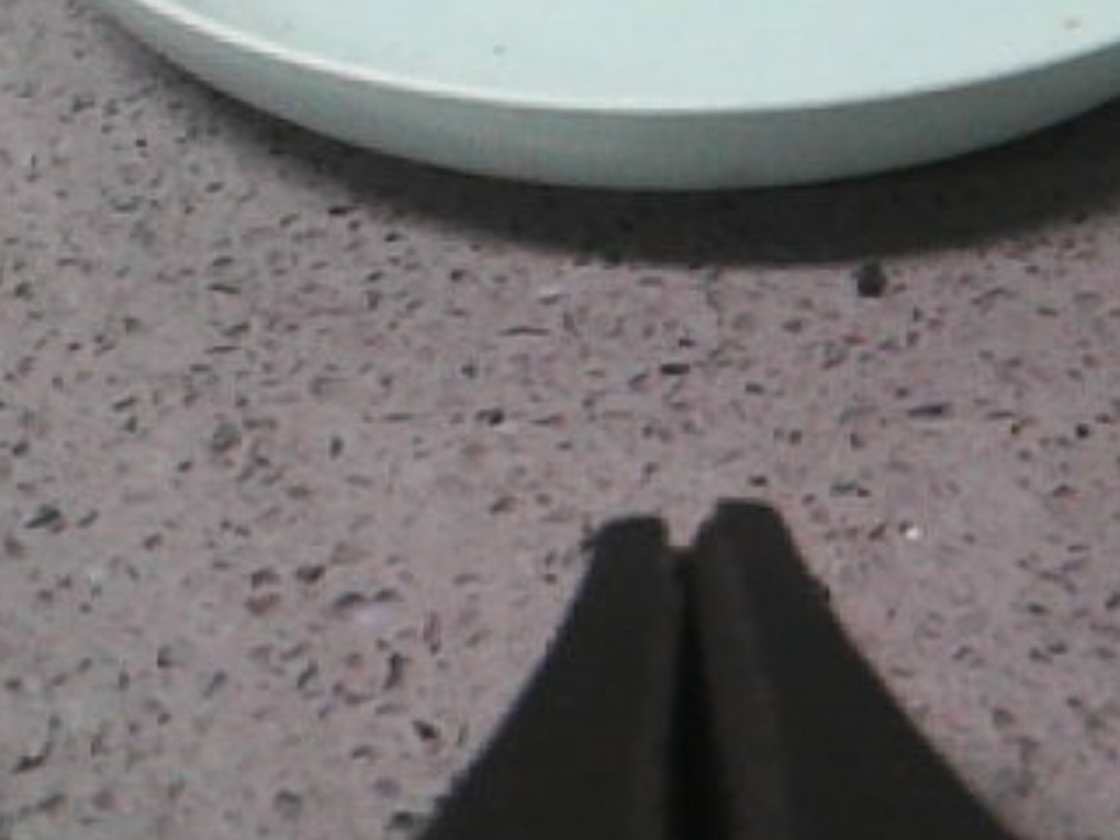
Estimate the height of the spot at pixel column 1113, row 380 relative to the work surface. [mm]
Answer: 0
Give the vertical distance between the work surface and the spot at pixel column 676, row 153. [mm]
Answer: 20
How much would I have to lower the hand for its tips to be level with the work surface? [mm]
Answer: 36
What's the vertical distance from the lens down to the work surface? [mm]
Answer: 133
